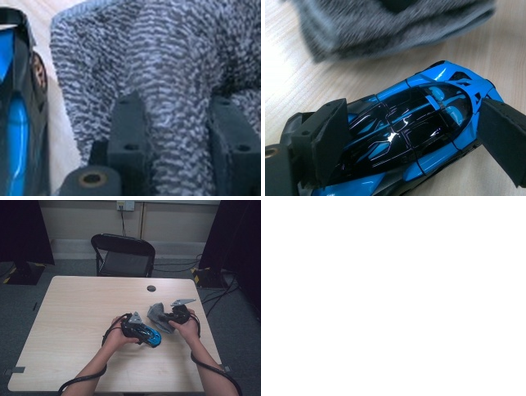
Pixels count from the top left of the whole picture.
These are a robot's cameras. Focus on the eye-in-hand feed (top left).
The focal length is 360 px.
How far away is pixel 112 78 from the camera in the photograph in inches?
3.76

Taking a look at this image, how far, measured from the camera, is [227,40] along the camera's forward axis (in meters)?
0.088

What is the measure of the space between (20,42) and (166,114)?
0.112m

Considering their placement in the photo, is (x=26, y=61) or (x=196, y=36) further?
(x=26, y=61)

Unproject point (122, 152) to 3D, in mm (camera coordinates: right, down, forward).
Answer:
(-2, 11, 70)

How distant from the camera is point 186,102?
0.271 feet

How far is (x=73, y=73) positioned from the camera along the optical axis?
0.099 metres

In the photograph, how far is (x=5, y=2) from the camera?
9.13 inches

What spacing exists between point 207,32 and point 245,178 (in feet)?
0.114

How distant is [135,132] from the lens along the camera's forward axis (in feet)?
0.248

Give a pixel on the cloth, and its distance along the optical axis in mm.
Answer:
(220,28), 86 mm

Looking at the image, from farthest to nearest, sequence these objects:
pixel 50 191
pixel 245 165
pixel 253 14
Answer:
pixel 50 191, pixel 253 14, pixel 245 165

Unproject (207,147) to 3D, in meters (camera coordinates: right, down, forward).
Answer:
(0.018, 0.011, 0.081)

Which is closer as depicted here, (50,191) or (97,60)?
(97,60)

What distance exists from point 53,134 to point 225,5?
0.114m

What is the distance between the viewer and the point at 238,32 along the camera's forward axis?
0.292 feet

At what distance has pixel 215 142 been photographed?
3.06 inches
